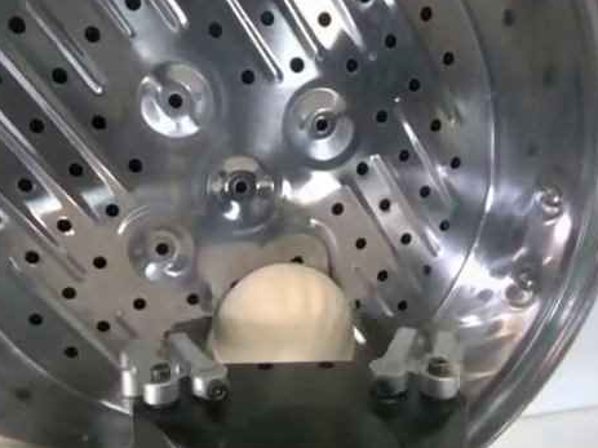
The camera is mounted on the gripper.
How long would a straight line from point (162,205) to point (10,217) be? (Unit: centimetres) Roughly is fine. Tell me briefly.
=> Around 7 cm, point to point.
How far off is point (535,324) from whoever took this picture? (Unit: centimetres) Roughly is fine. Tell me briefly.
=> About 20 cm from the camera.
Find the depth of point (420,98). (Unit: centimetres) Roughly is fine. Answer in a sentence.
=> Point (420,98) sits about 23 cm away.
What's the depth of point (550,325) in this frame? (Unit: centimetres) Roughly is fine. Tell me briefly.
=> Roughly 20 cm.
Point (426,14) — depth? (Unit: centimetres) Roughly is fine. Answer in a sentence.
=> The depth is 22 cm.
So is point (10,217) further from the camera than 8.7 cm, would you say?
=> Yes
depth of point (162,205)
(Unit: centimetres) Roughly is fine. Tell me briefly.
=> Looks like 21 cm.
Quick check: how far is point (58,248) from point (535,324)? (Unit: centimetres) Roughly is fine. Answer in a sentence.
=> I'd say 23 cm.
